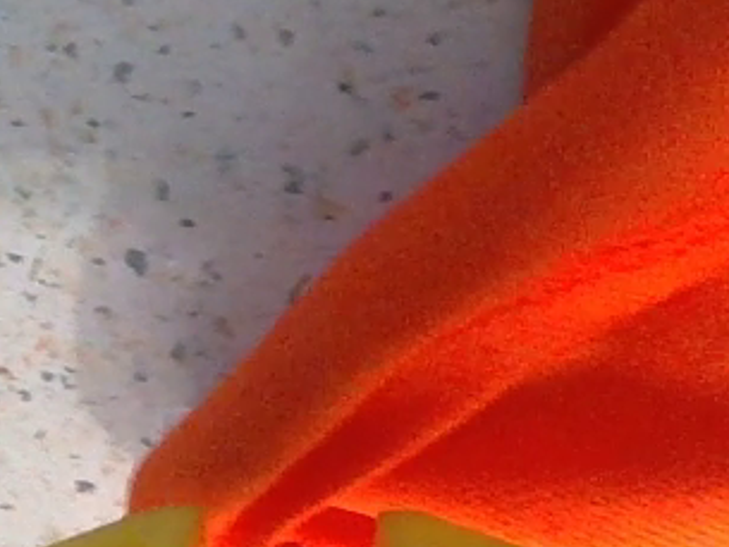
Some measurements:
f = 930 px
1. Find the depth of the surface at (326, 39).
Roughly 0.130 metres.
2. How much more distant from the viewpoint is the surface at (15, 474) than the surface at (715, 266)?
The surface at (15, 474) is 0.029 metres farther back.
3. Say which is more distant from the camera: the surface at (106, 278) or the surface at (553, 290).
That's the surface at (106, 278).
4. If I drew a straight line from the surface at (553, 290) to the t-shirt at (706, 244), how long would it be?
It comes to 0.020 metres.
